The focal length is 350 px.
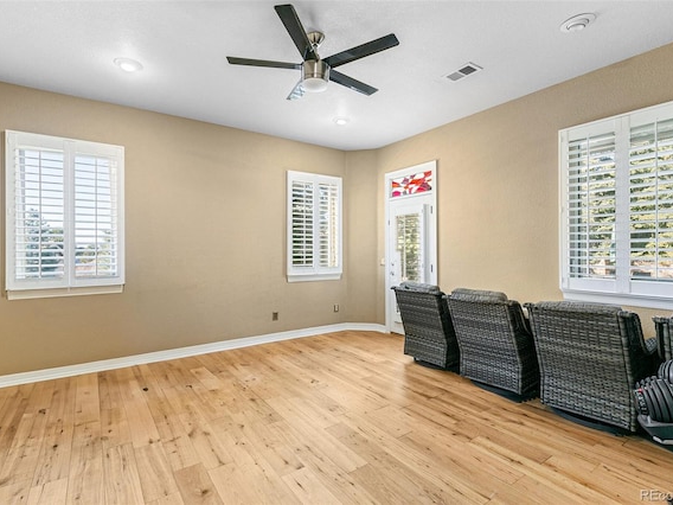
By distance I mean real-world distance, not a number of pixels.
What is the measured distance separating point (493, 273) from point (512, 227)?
598mm

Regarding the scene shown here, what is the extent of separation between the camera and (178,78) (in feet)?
11.5

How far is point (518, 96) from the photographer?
12.9 ft

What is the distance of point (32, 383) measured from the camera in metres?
3.59

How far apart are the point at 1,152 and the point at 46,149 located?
1.19 ft

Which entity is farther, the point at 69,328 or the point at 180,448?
the point at 69,328

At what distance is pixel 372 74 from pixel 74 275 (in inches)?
151

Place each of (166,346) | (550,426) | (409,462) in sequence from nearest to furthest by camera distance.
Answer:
(409,462) → (550,426) → (166,346)

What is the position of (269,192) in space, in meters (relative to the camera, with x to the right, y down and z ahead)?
(-1.01, -0.90, 5.25)

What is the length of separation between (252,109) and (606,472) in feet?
15.1

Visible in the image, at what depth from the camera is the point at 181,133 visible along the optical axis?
179 inches

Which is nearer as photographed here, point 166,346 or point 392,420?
point 392,420

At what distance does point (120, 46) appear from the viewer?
9.65 ft

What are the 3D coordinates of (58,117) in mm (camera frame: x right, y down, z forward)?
(-3021, -1463, 3797)

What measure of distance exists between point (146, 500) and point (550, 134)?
4.59 metres

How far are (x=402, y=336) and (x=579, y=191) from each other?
312 centimetres

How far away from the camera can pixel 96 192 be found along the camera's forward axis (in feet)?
13.1

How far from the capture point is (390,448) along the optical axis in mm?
2364

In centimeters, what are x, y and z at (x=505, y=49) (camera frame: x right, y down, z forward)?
(145, -175, 298)

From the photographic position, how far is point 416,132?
5.13 metres

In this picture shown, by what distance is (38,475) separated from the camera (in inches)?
83.2

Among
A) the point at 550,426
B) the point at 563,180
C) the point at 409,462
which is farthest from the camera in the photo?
the point at 563,180

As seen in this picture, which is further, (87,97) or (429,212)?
(429,212)
